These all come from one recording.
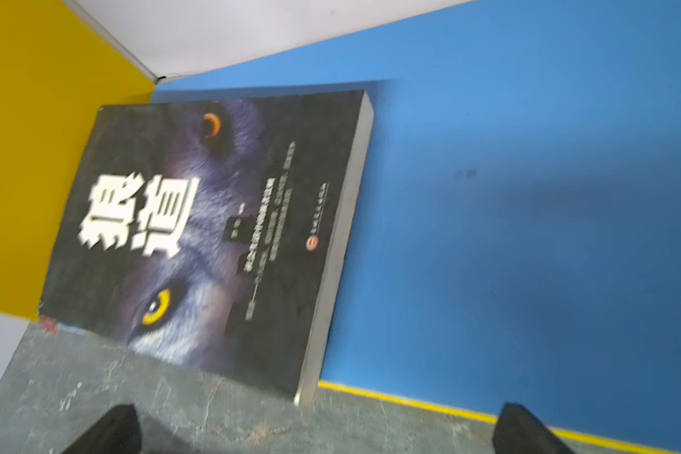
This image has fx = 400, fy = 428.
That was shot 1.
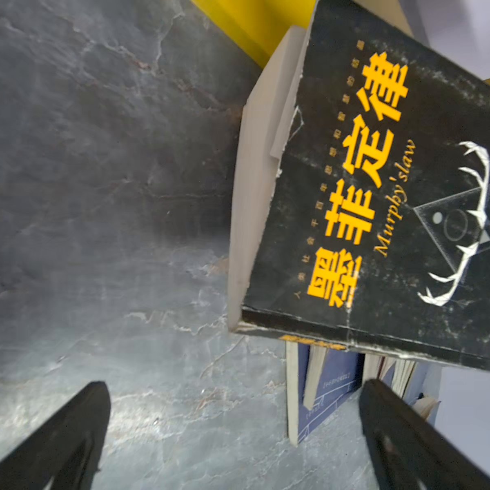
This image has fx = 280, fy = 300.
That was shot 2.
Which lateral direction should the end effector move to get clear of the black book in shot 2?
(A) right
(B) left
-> (B)
